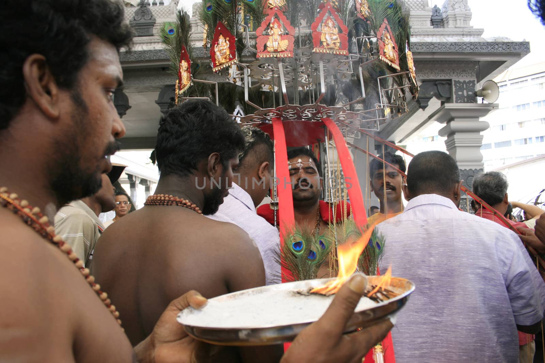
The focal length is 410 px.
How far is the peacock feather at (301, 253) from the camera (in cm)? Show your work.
Edge pixels: (296, 226), (296, 280)
True size: about 20.0 cm
Size in the image = 280 - 226 = 54 px
Distance = focal length * true size / size in the image = 410 * 20.0 / 54 = 151.9 cm
